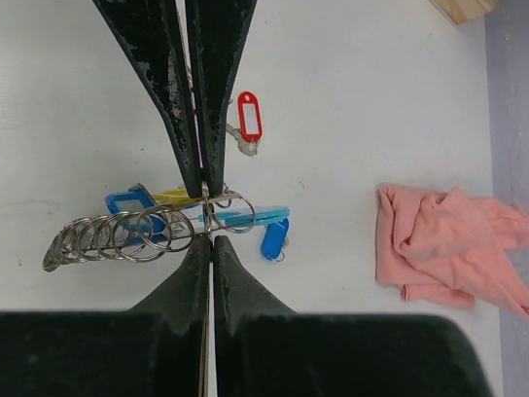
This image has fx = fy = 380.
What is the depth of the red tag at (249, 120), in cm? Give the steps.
Actual size ≈ 4.8 cm
Opposite edges: (247, 91), (252, 141)
Size in the image = √((252 - 247)² + (141 - 91)²) = 50 px
Distance from the camera = focal length × actual size / size in the image = 380 × 4.8 / 50 = 36.5 cm
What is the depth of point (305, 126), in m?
0.40
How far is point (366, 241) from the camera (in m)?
0.43
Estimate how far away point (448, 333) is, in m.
0.03
